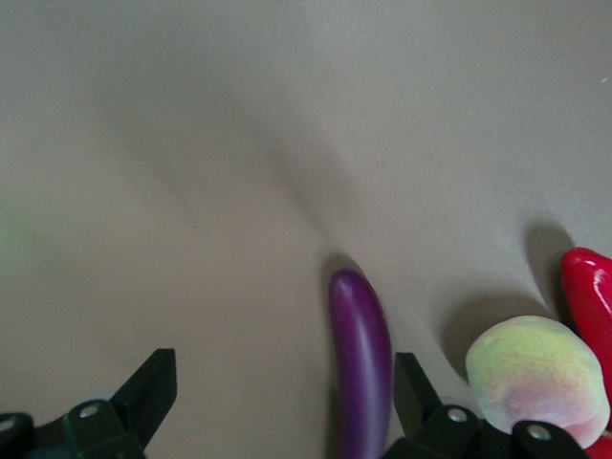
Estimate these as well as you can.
(1) If we want the long glossy purple eggplant @ [360, 330] and the peach @ [532, 370] less likely to touch, which way should the peach @ [532, 370] be nudged sideways in the picture, left or right?
Options: left | right
Solution: right
(2) To push the peach @ [532, 370] toward the long glossy purple eggplant @ [360, 330], should I put my hand on the right or left side of the peach @ [532, 370], as seen from the camera?
Options: right | left
Solution: right
